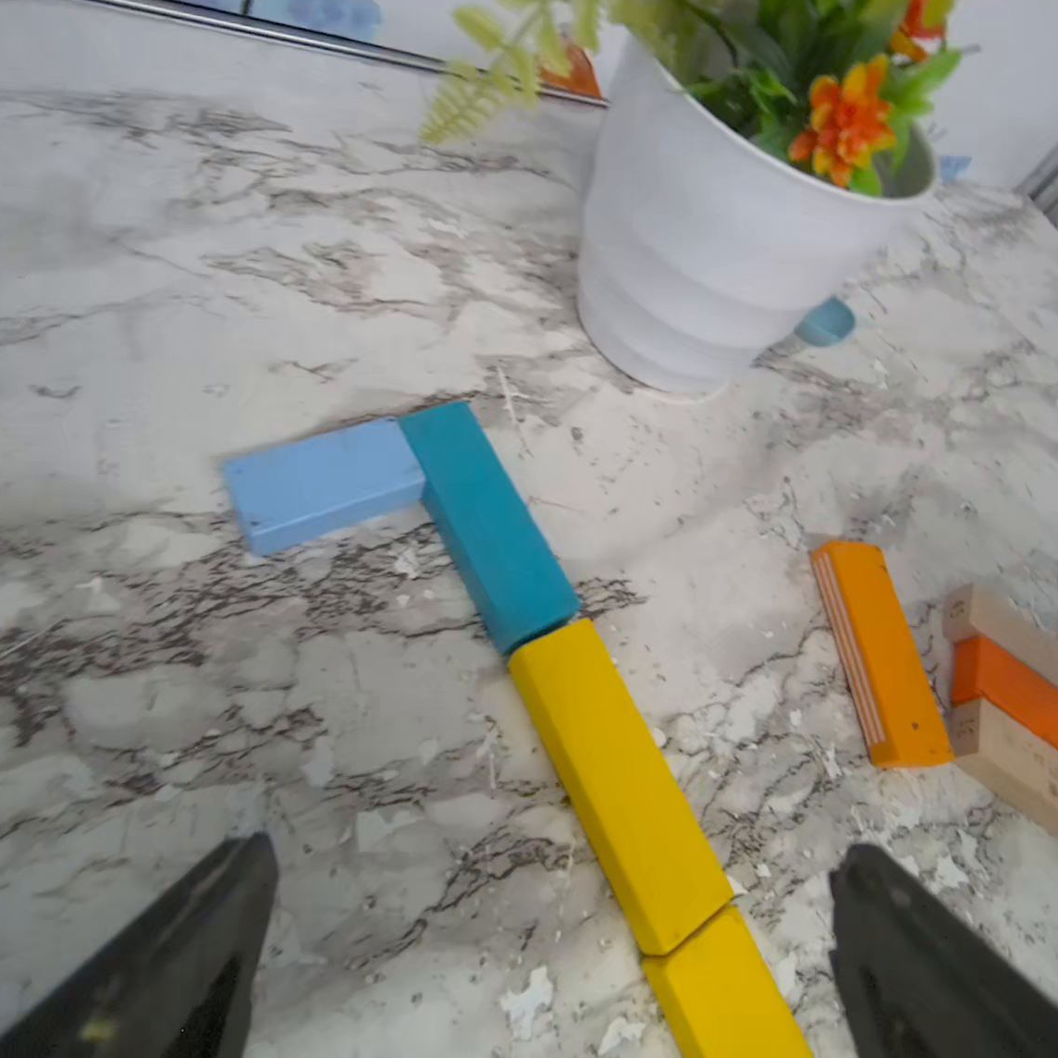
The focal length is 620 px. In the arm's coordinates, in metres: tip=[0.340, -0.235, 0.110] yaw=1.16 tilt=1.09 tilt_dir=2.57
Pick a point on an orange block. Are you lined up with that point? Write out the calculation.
Orange block: at (993, 678)
Where the gripper would land, going straight down: (435, 910)
Offset right in the image ≈ 0.223 m
Offset up in the image ≈ 0.081 m
Image right, in the arm's axes = (cos(yaw), sin(yaw)) = (cos(1.16), sin(1.16)) = (0.399, 0.917)
Image up, in the arm's axes = (-sin(yaw), cos(yaw)) = (-0.917, 0.399)
Move = offset right × image right + offset up × image up = 0.223 × (0.399, 0.917) + 0.081 × (-0.917, 0.399) = (0.015, 0.237) m
New position = tip + move = (0.340, -0.235) + (0.015, 0.237) = (0.355, 0.002) m
Distance to move = √(0.015² + 0.237²) = 0.237 m
Lined up (within 0.02 m)? 0.237 ≥ 0.02, so no
